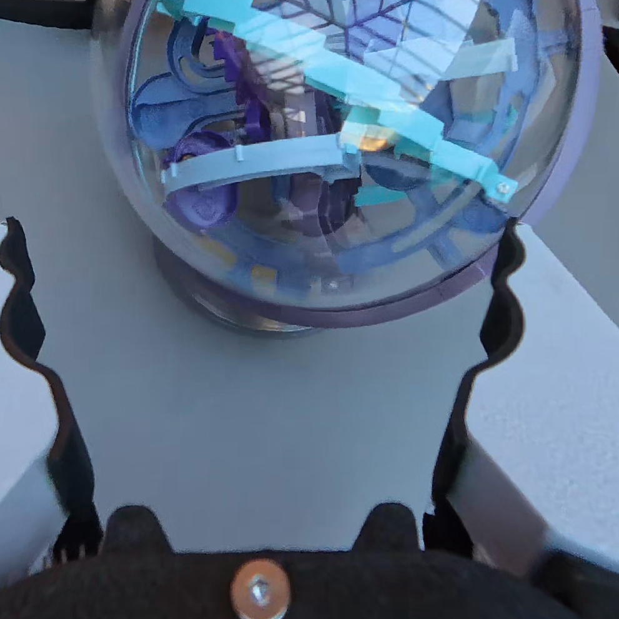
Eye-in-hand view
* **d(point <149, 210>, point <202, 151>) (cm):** 2.4
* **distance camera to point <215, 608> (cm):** 5.3
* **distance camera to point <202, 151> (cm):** 13.0
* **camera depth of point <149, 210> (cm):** 13.9
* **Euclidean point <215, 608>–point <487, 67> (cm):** 13.0
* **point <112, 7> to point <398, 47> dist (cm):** 8.1
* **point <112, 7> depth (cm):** 12.8
